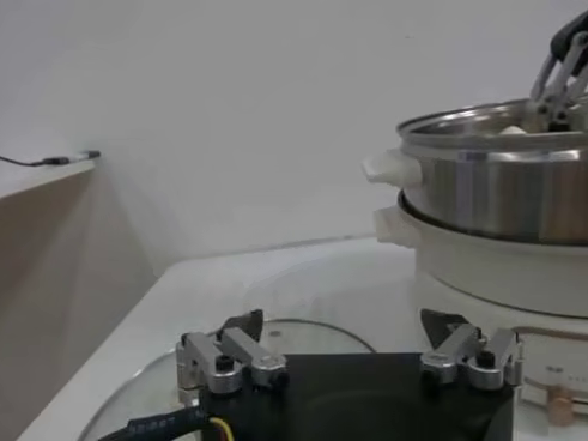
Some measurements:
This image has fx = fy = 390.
Roughly how far is the spot at pixel x=569, y=65 from the spot at pixel x=417, y=193 in the actual scene? No need to be exact.
142 millimeters
What is the distance between the camera and the spot at pixel x=526, y=95? No need to be exact.
619 millimeters
the depth at the spot at pixel x=417, y=193? No need to be exact.
338 millimeters
Tell me the distance between the camera and the spot at pixel x=443, y=194. No need to be exact.
302 millimeters
depth of the spot at pixel x=437, y=263
No need to be exact.
334 millimeters
Between the spot at pixel x=371, y=133 and the spot at pixel x=6, y=96, how far is it? No need to be exact.
617 millimeters
